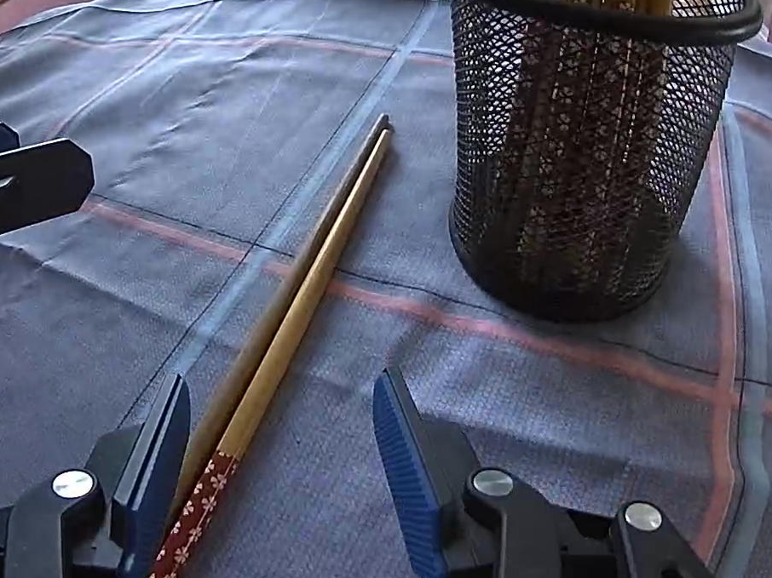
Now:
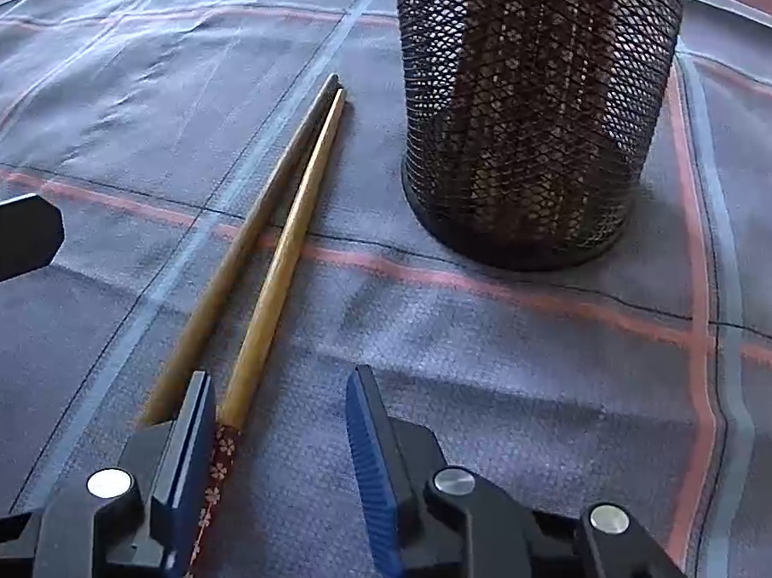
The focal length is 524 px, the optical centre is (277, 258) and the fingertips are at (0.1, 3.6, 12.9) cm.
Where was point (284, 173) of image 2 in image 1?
[333, 212]
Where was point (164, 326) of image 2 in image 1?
[212, 359]
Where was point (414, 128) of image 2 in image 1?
[464, 180]
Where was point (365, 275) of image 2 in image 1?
[410, 321]
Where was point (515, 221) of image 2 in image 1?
[558, 275]
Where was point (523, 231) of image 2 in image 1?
[565, 285]
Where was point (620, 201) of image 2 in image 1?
[658, 258]
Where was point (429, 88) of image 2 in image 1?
[479, 143]
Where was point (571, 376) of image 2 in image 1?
[601, 429]
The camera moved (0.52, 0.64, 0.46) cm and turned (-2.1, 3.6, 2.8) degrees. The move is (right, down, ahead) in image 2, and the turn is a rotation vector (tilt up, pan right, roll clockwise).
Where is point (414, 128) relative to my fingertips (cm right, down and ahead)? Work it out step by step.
Same point in image 1: (464, 180)
Lens distortion: small
Corrected for the turn = (464, 180) rotated by (2.1, -3.6, -2.8) degrees = (424, 154)
Shift in y = 154 - 128 = 26 px
Pixels from centre = 154 - 258 = -104 px
Depth = (focal length * move down - pixels from centre * move ahead) / shift = (524 * 0.64 - (-104) * 0.46) / 26 = (335.36 - (-47.84)) / 26 = 383.2 / 26 = 14.7 cm
Right of the camera: about 4.0 cm
Down from the camera: about -3.8 cm
Offset = (right, down, depth) - fingertips = (4.0, -3.8, 14.7) - (0.1, 3.6, 12.9) = (3.9, -7.4, 1.8) cm
Between the fingers? no
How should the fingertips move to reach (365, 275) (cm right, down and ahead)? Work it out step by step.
Same point in image 1: (410, 321)
Lens distortion: small
Corrected for the turn = (410, 321) rotated by (2.1, -3.6, -2.8) degrees = (377, 295)
Shift in y = 295 - 275 = 20 px
Pixels from centre = 295 - 258 = 37 px
Depth = (focal length * move down - pixels from centre * move ahead) / shift = (524 * 0.64 - 37 * 0.46) / 20 = (335.36 - 17.02) / 20 = 318.34 / 20 = 15.9 cm
Right of the camera = (x - centre x) * depth / focal length = (365 - 277) * 15.9 / 524 = 2.7 cm
Down from the camera = (y - centre y) * depth / focal length = (275 - 258) * 15.9 / 524 = 0.5 cm
Offset = (right, down, depth) - fingertips = (2.7, 0.5, 15.9) - (0.1, 3.6, 12.9) = (2.6, -3.1, 3.0) cm
Between the fingers? no
